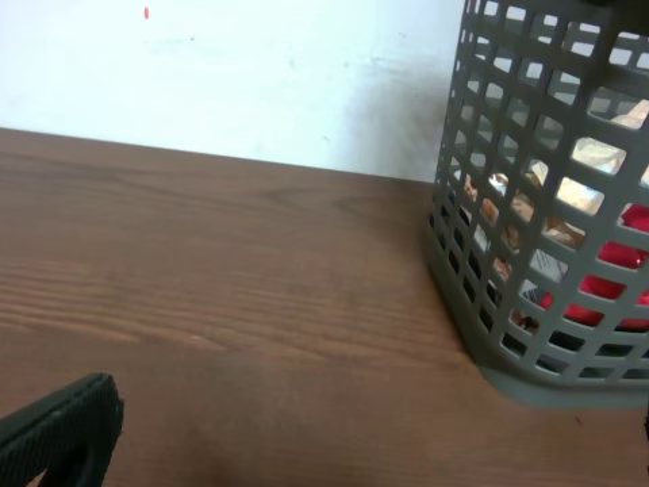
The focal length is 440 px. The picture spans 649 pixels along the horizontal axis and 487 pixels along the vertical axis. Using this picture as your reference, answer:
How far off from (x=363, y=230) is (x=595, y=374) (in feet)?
0.865

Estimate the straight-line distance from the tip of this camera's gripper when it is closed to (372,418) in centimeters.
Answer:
21.1

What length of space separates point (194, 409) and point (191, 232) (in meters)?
0.207

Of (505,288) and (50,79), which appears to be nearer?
(505,288)

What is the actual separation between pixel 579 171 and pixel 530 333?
0.111 metres

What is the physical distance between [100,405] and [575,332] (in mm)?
264

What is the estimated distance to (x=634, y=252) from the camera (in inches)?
9.41

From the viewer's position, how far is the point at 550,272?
255mm

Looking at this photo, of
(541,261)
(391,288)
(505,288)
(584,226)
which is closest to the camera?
(584,226)

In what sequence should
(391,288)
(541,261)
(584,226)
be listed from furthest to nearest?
(391,288)
(541,261)
(584,226)

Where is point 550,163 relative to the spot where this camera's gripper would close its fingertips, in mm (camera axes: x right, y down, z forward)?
(120, -76, 134)

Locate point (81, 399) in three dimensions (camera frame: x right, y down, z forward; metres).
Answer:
(-0.042, 0.027, 0.075)

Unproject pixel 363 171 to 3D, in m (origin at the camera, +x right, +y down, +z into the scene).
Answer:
(0.055, -0.102, 0.623)

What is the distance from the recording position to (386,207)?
54.6 cm

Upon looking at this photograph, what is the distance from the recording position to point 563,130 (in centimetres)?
21.9

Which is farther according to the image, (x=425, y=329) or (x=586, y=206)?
(x=425, y=329)

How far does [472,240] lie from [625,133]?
0.141m

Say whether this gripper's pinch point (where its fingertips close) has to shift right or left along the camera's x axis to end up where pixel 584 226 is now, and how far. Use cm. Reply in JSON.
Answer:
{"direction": "right", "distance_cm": 13.5}

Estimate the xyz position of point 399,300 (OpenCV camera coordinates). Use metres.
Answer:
(0.068, 0.052, 0.394)

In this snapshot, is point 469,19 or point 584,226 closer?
point 584,226

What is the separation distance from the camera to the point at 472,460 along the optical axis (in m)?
0.272

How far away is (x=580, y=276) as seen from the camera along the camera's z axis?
0.238 metres

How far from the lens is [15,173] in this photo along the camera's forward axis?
48.5 centimetres

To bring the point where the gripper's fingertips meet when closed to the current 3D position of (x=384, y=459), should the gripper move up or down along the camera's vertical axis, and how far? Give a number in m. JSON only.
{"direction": "down", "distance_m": 0.097}

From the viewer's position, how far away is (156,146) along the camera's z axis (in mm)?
599

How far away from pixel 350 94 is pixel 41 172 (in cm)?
37.8

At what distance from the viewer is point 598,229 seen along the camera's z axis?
8.68 inches
